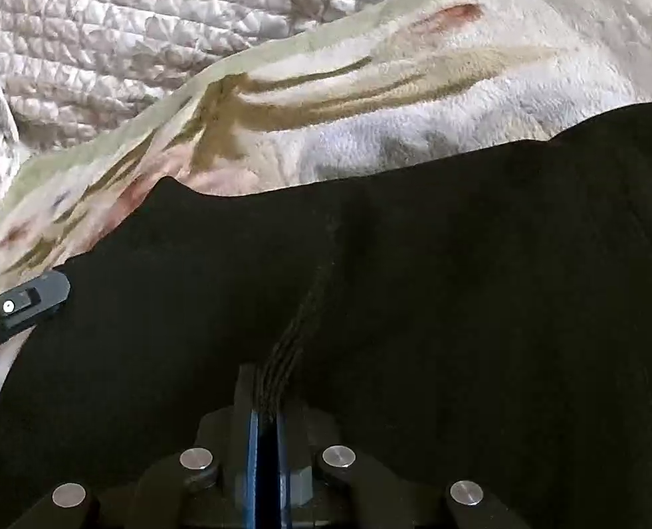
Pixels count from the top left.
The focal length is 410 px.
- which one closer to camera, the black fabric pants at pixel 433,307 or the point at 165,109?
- The black fabric pants at pixel 433,307
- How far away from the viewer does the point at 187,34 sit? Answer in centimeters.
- About 39.8 centimetres
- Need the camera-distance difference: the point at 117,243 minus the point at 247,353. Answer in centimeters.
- About 6.4 centimetres
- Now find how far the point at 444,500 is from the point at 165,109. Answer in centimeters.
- About 43.8 centimetres
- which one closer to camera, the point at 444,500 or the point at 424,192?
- The point at 444,500
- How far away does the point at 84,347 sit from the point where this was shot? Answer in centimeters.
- About 16.8 centimetres
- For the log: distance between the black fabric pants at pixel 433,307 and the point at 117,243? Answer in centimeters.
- About 16.8 centimetres
